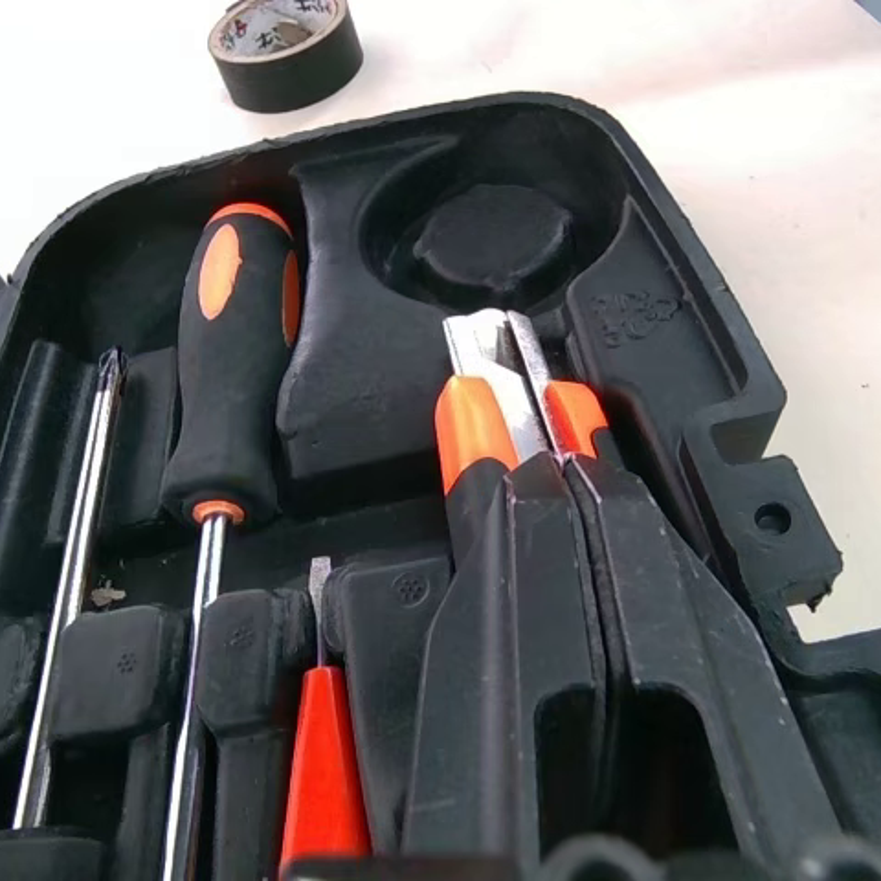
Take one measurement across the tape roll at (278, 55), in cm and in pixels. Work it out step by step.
Physical size ≈ 4.9 cm
Opposite edges: (213, 55), (362, 55)
Apparent size = 362 − 213 = 149 px
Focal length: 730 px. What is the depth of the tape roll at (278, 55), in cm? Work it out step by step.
Distance = focal length × physical size ÷ apparent size = 730 × 4.9 ÷ 149 = 24.0 cm
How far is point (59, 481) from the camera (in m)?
0.138
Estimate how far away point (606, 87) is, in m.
0.222
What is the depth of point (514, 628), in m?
0.061
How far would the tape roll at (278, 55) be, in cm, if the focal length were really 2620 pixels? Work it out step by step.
Distance = focal length × physical size ÷ apparent size = 2620 × 4.9 ÷ 149 = 86.2 cm
